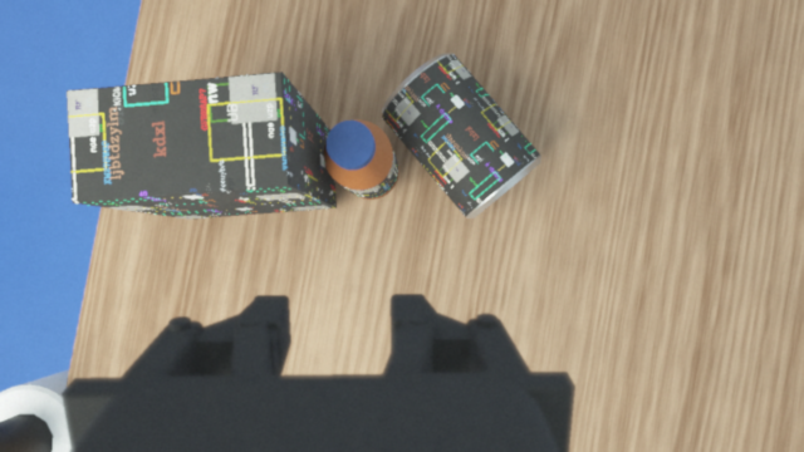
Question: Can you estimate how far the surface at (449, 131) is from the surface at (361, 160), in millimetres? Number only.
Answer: 89

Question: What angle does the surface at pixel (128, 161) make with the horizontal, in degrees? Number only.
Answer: 0

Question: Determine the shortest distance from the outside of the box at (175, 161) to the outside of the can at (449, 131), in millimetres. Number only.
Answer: 46

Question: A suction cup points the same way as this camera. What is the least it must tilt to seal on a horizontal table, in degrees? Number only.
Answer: 4

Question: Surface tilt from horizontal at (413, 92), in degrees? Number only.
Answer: 16

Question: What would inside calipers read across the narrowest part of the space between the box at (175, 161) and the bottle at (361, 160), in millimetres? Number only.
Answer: 7

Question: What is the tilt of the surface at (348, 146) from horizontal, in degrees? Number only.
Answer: 0

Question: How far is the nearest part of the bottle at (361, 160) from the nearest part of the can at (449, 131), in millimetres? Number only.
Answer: 9

